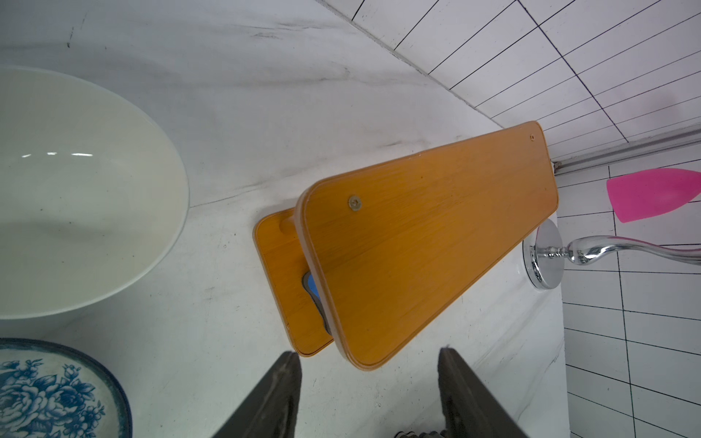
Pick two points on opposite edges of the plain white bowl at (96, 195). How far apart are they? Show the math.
True span ≈ 11.2 cm
Opposite edges: (94, 84), (94, 302)
Apparent span = 302 - 84 = 218 px
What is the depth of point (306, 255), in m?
0.117
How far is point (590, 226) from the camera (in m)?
0.621
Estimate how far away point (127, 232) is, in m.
0.178
